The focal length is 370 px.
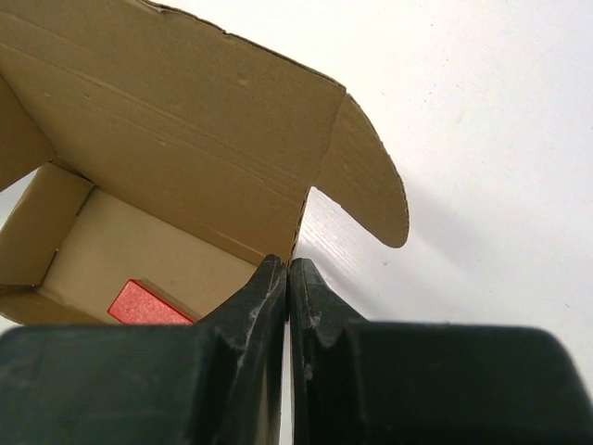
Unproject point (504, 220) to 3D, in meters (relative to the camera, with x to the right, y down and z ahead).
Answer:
(0.160, 0.000, 0.273)

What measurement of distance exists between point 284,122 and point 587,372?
28.4 cm

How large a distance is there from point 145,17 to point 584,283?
321mm

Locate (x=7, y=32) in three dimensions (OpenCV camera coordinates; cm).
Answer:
(-11.6, -7.5, 14.1)

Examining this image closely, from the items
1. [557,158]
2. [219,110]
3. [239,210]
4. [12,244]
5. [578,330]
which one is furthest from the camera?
[557,158]

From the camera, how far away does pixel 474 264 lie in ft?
0.876

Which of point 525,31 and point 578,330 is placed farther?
point 525,31

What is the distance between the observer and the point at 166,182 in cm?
20.0

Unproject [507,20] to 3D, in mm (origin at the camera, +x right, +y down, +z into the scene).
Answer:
(183, -172, 306)

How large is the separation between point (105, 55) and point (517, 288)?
0.291 meters

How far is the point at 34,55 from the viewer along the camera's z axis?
0.145 meters

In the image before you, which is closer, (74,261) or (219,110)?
(219,110)

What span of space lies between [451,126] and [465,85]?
39 mm

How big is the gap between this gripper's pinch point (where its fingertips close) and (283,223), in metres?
0.036

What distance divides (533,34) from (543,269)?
0.656 ft

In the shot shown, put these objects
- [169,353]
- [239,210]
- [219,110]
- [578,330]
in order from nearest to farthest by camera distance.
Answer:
[169,353] → [219,110] → [239,210] → [578,330]

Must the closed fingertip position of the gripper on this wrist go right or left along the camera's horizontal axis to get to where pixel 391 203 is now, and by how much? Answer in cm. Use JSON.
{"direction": "right", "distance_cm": 3.7}

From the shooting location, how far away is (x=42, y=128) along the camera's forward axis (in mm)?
204

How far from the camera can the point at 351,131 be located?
0.110 meters

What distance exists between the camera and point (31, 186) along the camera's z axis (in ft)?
0.747

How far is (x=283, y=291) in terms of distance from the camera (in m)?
0.102

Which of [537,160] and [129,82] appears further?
[537,160]

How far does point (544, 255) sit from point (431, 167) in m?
0.107

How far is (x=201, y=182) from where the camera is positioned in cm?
18.1

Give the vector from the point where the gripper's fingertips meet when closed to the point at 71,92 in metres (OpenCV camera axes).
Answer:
(-0.097, -0.075, 0.007)

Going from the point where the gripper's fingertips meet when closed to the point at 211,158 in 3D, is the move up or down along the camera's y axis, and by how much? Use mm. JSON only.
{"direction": "up", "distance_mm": 46}

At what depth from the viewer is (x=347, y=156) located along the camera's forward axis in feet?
0.393
